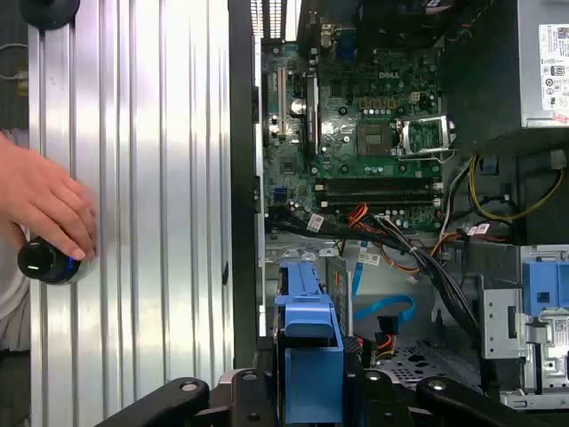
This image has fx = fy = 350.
A grasp on the round black knob near (x=44, y=263) requires a jaw opening of about 42 mm.
In camera coordinates, the ribbed aluminium table near (x=159, y=221) has a depth of 465 mm.
